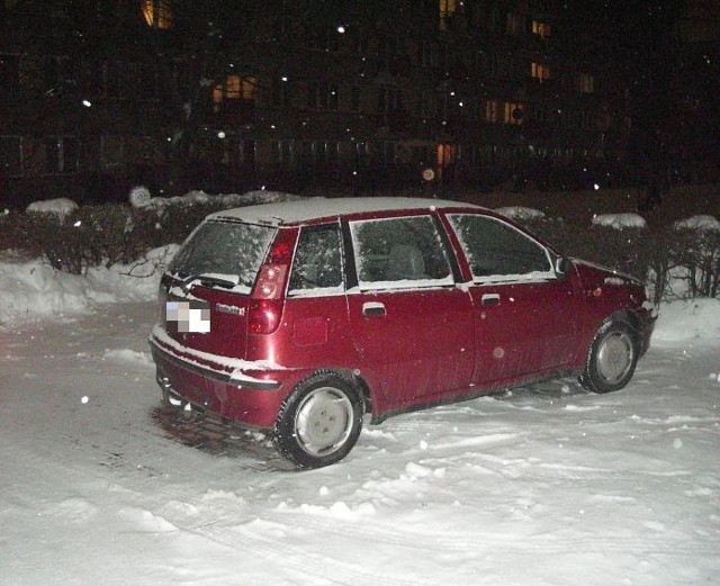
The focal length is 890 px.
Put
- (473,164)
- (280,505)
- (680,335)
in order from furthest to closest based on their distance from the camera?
1. (473,164)
2. (680,335)
3. (280,505)

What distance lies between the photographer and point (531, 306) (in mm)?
6738

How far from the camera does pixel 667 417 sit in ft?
22.0

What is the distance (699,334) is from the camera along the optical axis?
9.51 metres

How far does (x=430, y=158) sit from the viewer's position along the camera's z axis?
51.7 metres

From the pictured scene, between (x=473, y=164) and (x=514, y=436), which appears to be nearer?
(x=514, y=436)

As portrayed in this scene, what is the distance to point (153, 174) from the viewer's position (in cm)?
3538

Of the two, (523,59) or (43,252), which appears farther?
(523,59)

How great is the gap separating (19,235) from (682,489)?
31.3 ft

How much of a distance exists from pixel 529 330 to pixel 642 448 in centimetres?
124

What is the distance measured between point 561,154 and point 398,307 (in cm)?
6053

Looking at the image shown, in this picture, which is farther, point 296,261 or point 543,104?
point 543,104

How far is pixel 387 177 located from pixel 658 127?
15.5 metres

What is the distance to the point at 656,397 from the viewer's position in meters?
7.31

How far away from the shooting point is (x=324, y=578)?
14.1ft

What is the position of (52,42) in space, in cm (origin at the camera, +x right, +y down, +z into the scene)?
(-1102, -899, 3183)

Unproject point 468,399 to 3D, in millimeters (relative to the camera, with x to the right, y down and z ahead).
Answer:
(810, 797, 6625)

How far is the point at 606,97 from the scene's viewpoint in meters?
65.6

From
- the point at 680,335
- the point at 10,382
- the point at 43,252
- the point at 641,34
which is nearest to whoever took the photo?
the point at 10,382

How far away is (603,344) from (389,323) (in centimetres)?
233

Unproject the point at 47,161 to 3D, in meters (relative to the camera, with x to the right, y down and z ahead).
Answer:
(-11.42, -4.81, 32.50)

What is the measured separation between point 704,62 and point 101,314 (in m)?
30.0

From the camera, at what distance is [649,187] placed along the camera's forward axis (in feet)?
98.9
